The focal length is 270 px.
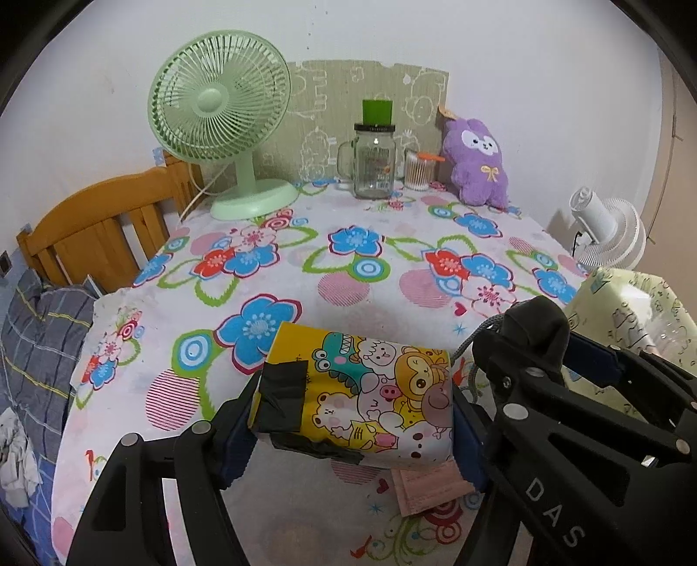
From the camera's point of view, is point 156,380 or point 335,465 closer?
point 335,465

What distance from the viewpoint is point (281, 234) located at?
1.211 ft

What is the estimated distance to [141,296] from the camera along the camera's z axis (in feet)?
0.887

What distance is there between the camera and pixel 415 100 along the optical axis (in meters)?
0.448

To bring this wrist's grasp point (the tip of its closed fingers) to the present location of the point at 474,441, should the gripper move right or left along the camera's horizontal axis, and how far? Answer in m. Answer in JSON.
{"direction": "right", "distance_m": 0.038}

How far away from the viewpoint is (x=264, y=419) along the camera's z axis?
8.3 centimetres

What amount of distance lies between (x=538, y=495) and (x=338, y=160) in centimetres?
62.2

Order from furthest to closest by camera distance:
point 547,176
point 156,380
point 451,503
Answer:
point 547,176 → point 156,380 → point 451,503

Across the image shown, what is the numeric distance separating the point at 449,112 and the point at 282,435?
0.648m

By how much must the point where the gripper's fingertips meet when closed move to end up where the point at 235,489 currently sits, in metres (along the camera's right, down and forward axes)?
(-0.076, 0.086, 0.002)

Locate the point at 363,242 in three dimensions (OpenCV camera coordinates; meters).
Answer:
(0.016, -0.081, 0.347)

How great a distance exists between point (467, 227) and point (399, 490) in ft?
1.275

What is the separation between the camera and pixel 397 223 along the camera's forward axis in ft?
1.295

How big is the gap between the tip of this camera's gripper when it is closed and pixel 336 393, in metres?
0.039

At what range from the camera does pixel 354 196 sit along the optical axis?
480 millimetres

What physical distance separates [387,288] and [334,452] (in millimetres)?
211

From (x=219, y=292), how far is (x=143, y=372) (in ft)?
0.407

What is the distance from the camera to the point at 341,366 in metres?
0.100

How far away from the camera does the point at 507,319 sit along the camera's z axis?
0.097 metres

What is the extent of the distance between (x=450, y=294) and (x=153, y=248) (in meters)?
0.722

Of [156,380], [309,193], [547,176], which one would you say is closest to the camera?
[156,380]

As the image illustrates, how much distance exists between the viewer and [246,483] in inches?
5.38

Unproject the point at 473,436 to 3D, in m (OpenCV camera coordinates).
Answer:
(0.038, 0.041, 0.070)

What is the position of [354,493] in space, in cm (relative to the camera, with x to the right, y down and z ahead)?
(0.2, 11.7, 13.6)

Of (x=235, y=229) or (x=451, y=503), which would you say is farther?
(x=235, y=229)

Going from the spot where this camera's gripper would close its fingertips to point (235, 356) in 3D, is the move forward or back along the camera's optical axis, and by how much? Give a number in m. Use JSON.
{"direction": "forward", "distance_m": 0.082}
